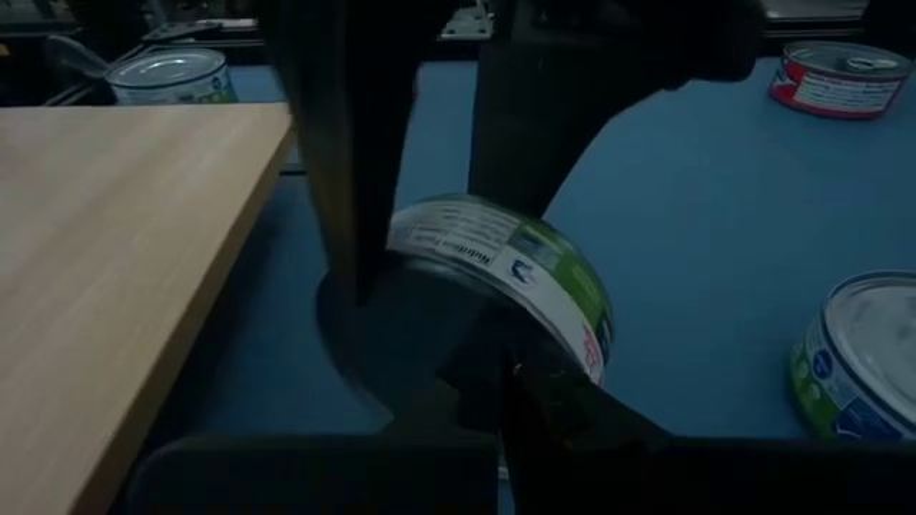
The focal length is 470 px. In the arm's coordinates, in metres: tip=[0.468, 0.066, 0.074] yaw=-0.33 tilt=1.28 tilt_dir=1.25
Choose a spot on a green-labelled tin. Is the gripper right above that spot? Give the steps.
Green-labelled tin: at (501, 272)
Spot straight below the gripper: (504, 342)
Error right in the picture: about -0.001 m
Error up in the picture: about 0.005 m
Picture right, in the arm's axes = (cos(yaw), sin(yaw)) = (cos(-0.33), sin(-0.33)) = (0.946, -0.324)
Picture up, in the arm's axes = (-sin(yaw), cos(yaw)) = (0.324, 0.946)
Move = error right * picture right + error up * picture up = -0.001 * (0.946, -0.324) + 0.005 * (0.324, 0.946) = (0.001, 0.005) m
Target = tip + move = (0.468, 0.066) + (0.001, 0.005) = (0.469, 0.071) m
Length of the move = sqrt(0.001^2 + 0.005^2) = 0.005 m
Lined up (within 0.02 m)? 0.005 < 0.02, so yes
